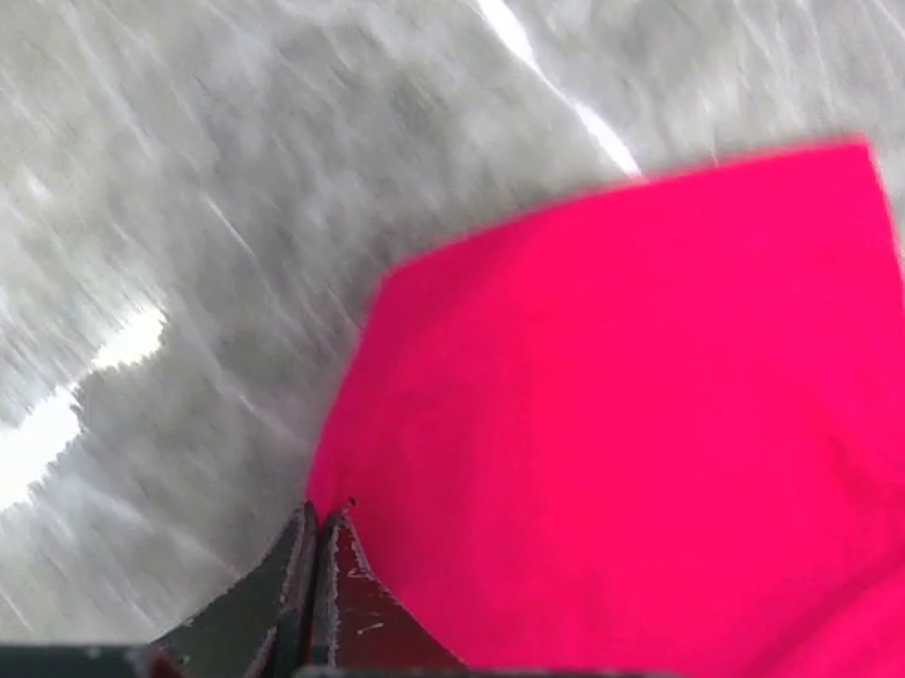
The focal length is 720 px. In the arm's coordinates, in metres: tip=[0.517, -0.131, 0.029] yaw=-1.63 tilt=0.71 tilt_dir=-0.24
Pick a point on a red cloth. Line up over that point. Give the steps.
Red cloth: at (625, 440)
Where the gripper would land: (320, 519)
Gap right in the picture ≈ 0.069 m
Gap up in the picture ≈ 0.017 m
Picture right, in the arm's axes = (cos(yaw), sin(yaw)) = (cos(-1.63), sin(-1.63)) = (-0.059, -0.998)
Picture up, in the arm's axes = (-sin(yaw), cos(yaw)) = (0.998, -0.059)
Move = gap right × picture right + gap up × picture up = 0.069 × (-0.059, -0.998) + 0.017 × (0.998, -0.059) = (0.013, -0.070) m
Goal = tip + move = (0.517, -0.131) + (0.013, -0.070) = (0.530, -0.201) m
Distance to move = √(0.013² + (-0.070)²) = 0.071 m
Lined up before moving (within 0.02 m)? 0.071 ≥ 0.02, so no
